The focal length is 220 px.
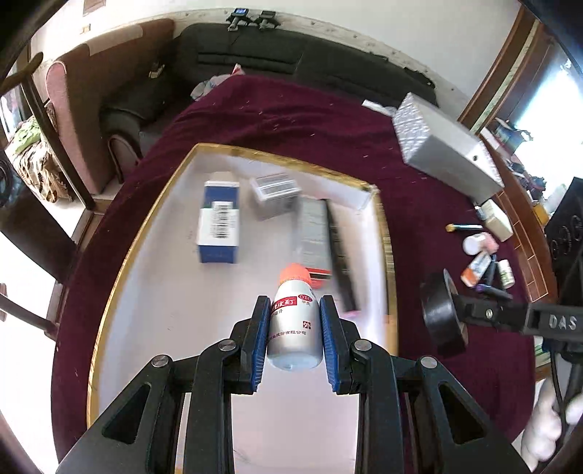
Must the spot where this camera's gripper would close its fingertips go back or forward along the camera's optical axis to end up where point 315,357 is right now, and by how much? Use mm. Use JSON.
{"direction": "back", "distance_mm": 42}

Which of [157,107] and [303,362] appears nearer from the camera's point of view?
[303,362]

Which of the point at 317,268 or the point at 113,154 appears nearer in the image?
the point at 317,268

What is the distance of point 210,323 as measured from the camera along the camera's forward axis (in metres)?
0.17

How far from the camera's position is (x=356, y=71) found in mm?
966

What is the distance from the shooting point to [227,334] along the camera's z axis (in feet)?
0.54

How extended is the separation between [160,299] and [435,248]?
13.72 inches

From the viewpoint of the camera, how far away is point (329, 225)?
222 mm

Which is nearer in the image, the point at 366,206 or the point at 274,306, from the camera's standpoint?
the point at 274,306

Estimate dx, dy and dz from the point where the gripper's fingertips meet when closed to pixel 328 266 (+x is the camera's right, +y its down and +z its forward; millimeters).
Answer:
(33, -17, 65)

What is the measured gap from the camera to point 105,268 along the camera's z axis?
15.4 cm

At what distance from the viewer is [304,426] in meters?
0.14

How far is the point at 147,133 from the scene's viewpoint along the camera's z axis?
2.479ft

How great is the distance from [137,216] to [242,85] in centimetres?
39.3

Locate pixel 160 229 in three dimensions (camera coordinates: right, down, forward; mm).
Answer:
(-129, -17, 191)

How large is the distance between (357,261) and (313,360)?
0.16 meters

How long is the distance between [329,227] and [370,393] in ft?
0.59

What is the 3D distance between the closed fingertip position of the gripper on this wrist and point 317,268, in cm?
6.4

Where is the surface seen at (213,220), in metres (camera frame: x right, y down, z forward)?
(-0.067, -0.023, 0.181)

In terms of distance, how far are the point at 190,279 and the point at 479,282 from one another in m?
0.42

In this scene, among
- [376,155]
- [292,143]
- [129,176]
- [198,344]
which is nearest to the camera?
[198,344]

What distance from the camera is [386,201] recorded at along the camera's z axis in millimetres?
303

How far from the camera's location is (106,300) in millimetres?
142

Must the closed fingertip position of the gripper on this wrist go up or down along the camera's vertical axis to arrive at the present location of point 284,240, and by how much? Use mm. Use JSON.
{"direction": "up", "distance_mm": 41}

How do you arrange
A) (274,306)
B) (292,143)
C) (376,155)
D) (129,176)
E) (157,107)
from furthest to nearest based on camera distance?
(157,107)
(376,155)
(292,143)
(129,176)
(274,306)

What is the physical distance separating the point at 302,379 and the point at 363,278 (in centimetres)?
11.5

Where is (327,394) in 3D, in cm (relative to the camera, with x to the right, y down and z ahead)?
(3.0, 12.5, 15.8)
